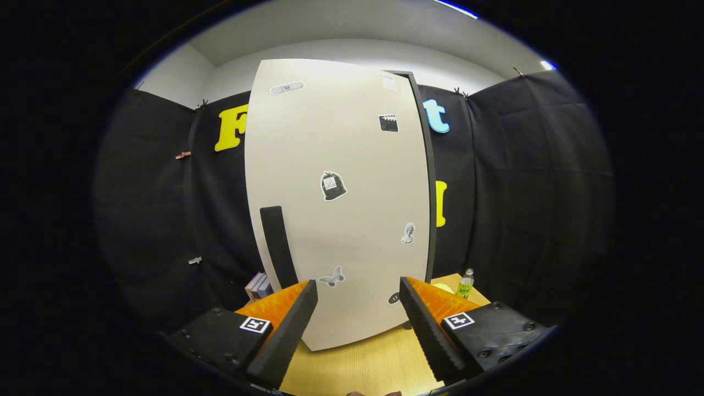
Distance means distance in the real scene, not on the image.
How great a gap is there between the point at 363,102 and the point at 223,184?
37.16 inches

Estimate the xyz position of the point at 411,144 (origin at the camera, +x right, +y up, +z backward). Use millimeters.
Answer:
(117, 147, -349)

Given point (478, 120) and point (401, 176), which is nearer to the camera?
point (401, 176)

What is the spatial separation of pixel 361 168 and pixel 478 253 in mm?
1048

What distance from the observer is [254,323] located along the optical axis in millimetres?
64

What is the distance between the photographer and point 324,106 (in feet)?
0.88

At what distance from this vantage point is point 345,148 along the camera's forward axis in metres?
0.29

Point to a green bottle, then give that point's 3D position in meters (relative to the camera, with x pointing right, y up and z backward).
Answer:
[465, 284], at (0.423, -0.352, -0.545)

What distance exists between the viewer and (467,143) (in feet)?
2.93

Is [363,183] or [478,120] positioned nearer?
[363,183]

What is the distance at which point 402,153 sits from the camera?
0.34 m

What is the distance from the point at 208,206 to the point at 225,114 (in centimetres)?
66.1

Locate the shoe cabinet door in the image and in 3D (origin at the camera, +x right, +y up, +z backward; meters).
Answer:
[341, 198], at (-0.025, 0.012, -0.298)

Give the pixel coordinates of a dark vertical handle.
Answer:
(279, 248)

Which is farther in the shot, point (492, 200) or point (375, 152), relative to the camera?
point (492, 200)

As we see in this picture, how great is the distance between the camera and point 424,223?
38.3 cm

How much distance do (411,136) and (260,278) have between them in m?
0.72

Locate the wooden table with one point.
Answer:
[362,366]

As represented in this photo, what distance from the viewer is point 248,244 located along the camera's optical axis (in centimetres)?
88.0

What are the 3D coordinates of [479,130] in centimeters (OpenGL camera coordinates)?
(75.9, 52.5, -82.6)

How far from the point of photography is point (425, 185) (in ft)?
1.23
